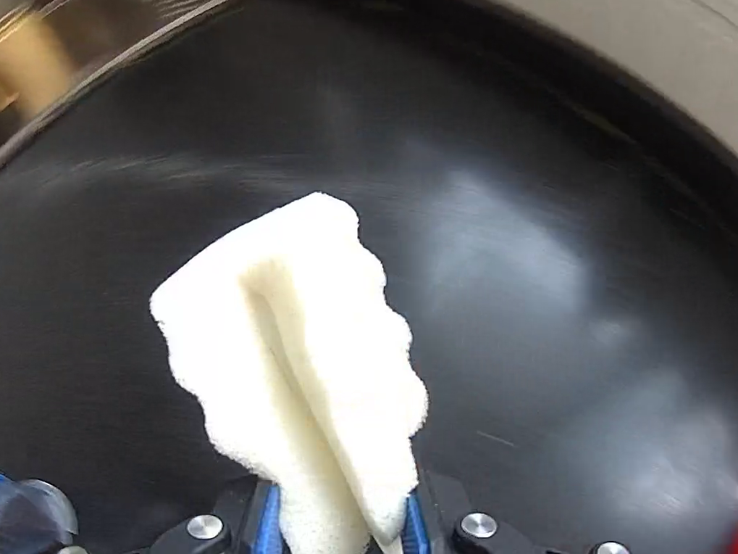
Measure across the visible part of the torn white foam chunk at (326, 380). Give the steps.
Physical size ≈ 4.9 cm
Opposite edges: (210, 439), (410, 338)
Apparent size = sqrt((410 - 210)^2 + (439 - 338)^2) = 224 px
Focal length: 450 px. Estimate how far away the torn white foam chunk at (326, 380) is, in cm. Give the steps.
Depth = focal length * physical size / apparent size = 450 * 4.9 / 224 = 9.8 cm
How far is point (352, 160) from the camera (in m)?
0.217
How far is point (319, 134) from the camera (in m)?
0.228
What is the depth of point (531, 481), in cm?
14.8
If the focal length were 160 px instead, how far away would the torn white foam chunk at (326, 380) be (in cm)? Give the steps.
Depth = focal length * physical size / apparent size = 160 * 4.9 / 224 = 3.5 cm
